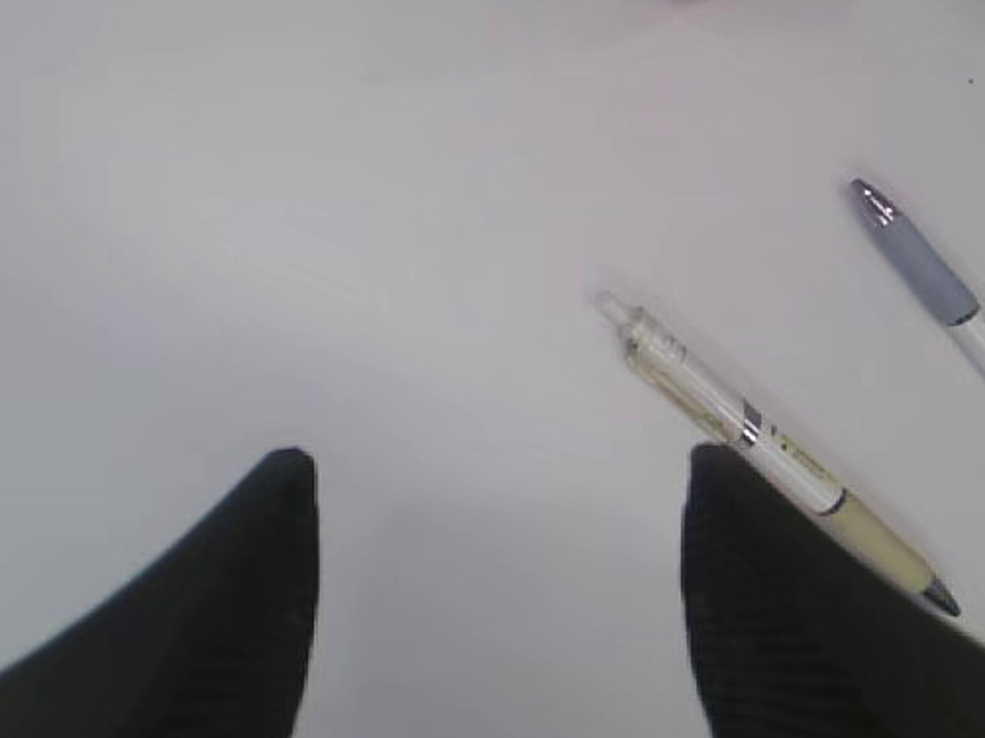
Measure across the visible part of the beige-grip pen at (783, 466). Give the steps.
Physical span ≈ 14.7 cm
Edges: (597, 302), (952, 615)
Span in the image = √((952 - 597)² + (615 - 302)²) = 473 px
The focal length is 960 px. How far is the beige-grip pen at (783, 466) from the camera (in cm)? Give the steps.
Distance = focal length × physical span / span in the image = 960 × 14.7 / 473 = 29.8 cm
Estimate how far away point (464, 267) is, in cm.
28.9
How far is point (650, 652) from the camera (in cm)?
28.8
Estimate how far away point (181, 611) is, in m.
0.082
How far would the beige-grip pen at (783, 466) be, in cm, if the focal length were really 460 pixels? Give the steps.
Distance = focal length × physical span / span in the image = 460 × 14.7 / 473 = 14.3 cm
